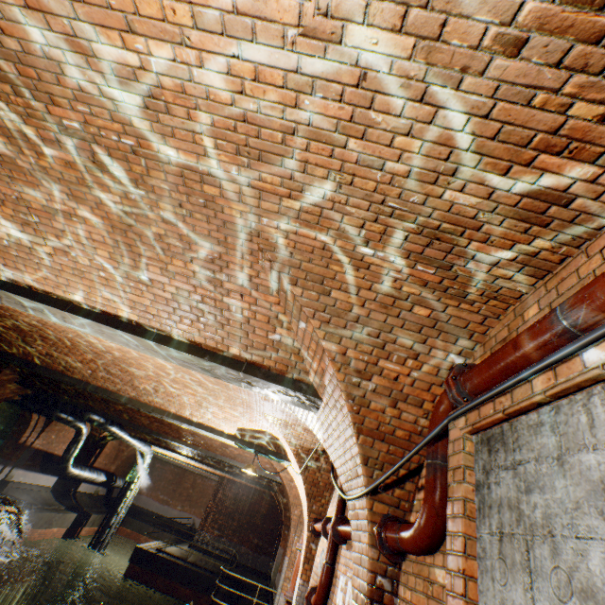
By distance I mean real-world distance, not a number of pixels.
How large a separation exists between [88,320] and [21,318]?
428 cm

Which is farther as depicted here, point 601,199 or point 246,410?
point 246,410

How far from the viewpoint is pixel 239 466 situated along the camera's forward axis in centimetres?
1191

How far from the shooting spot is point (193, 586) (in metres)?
15.3

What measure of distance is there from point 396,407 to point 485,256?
1.67 m

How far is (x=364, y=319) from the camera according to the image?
2750mm

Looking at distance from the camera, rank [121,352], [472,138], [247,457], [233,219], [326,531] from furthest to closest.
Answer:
[247,457] > [121,352] > [326,531] > [233,219] > [472,138]

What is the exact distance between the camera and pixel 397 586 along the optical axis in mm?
2715

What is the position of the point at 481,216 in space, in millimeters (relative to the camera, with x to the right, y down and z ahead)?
(1087, -525, 1836)

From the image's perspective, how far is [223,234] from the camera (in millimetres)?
2643

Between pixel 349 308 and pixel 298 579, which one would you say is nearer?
pixel 349 308

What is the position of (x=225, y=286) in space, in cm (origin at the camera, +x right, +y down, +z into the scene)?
(-79, -16, 312)

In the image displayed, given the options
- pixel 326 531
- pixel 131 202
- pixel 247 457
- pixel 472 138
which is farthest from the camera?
pixel 247 457

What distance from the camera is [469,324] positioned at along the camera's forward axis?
8.24 feet

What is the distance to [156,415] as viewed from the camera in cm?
835

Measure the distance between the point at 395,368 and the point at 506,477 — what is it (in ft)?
4.12

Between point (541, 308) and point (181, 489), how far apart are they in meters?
33.4

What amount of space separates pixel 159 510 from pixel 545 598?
33.6 m

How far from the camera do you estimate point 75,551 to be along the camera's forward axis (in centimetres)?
1905

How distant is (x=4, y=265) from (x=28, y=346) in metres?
5.43

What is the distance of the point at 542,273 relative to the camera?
79.4 inches

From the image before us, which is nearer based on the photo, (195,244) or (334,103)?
(334,103)

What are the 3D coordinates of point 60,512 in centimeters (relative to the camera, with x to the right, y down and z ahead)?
(-1320, 1149, 1653)
